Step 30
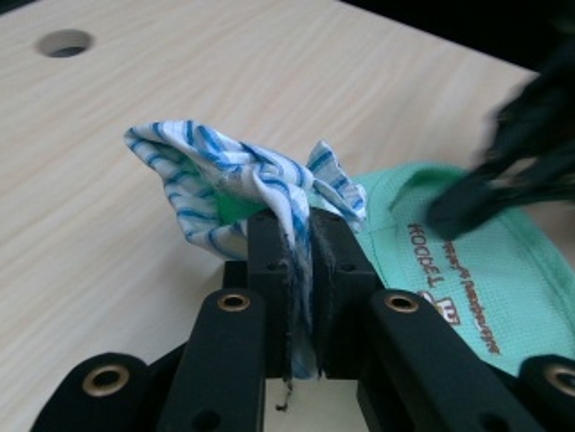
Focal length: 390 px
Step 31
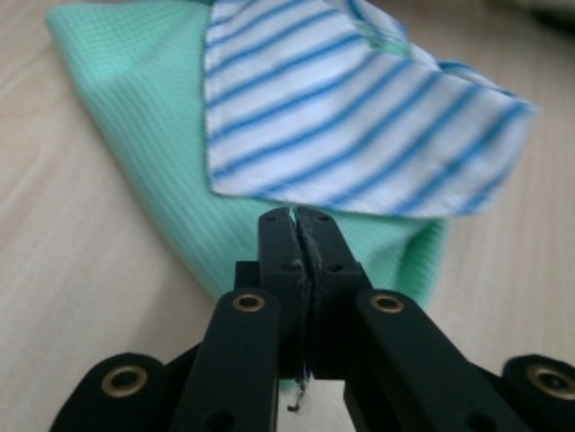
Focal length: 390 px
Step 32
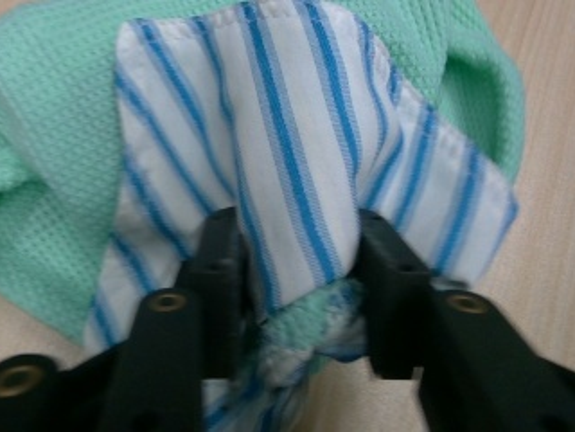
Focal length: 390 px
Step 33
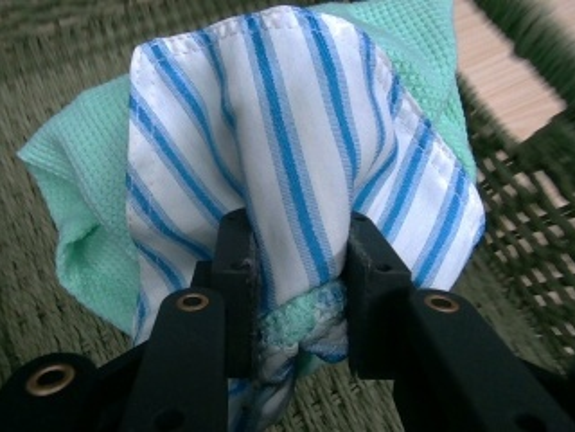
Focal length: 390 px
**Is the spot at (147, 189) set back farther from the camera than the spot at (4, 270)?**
no

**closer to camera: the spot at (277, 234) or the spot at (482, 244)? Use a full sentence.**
Looking at the spot at (277, 234) and the spot at (482, 244), what sits nearer the lens is the spot at (277, 234).

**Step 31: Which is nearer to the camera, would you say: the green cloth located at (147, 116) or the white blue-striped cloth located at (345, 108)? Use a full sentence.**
Looking at the green cloth located at (147, 116) and the white blue-striped cloth located at (345, 108), what sits nearer the lens is the green cloth.

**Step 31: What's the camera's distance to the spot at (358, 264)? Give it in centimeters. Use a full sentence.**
Seen from the camera, the spot at (358, 264) lies at a depth of 8.4cm.

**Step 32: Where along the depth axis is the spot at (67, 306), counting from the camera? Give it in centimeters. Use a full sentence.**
The z-distance from the camera to the spot at (67, 306) is 9.6cm.

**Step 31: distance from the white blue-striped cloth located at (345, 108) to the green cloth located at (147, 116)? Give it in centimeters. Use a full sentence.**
The green cloth located at (147, 116) lies at a distance from the white blue-striped cloth located at (345, 108) of about 8.2cm.

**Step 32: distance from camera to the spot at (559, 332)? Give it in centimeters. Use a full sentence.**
Relative to the camera, the spot at (559, 332) sits at a depth of 12.2cm.

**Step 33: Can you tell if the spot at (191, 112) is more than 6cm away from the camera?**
yes

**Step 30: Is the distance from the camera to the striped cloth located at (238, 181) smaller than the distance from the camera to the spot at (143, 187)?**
yes

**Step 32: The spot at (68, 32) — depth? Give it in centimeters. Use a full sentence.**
The camera depth at the spot at (68, 32) is 9.2cm.

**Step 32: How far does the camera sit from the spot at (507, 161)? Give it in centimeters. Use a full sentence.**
The distance from the camera to the spot at (507, 161) is 12.8cm.

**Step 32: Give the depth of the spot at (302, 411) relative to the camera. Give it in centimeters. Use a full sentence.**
Measured from the camera, the spot at (302, 411) is 10.7cm away.

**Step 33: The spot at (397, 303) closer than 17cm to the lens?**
yes

